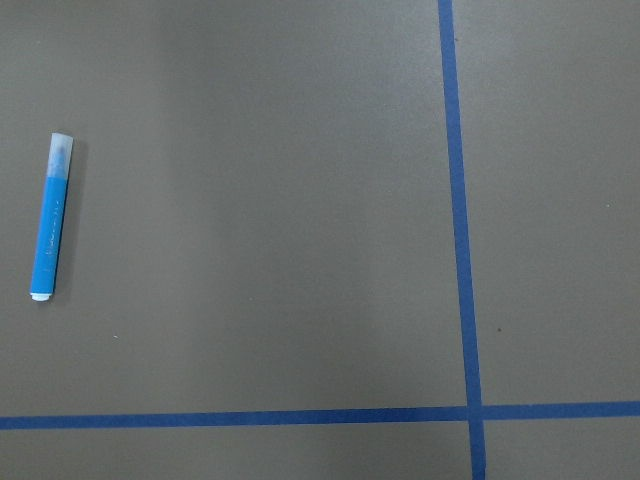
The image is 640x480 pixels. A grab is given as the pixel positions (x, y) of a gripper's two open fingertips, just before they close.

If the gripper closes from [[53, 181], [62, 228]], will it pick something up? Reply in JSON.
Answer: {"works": false, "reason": "too_narrow"}

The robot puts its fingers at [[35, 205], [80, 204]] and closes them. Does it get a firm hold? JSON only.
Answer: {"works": true}

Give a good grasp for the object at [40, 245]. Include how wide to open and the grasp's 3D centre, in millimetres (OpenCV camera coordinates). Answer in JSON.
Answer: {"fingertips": [[28, 214], [83, 223]], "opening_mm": 49, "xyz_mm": [-214, -16, 373]}

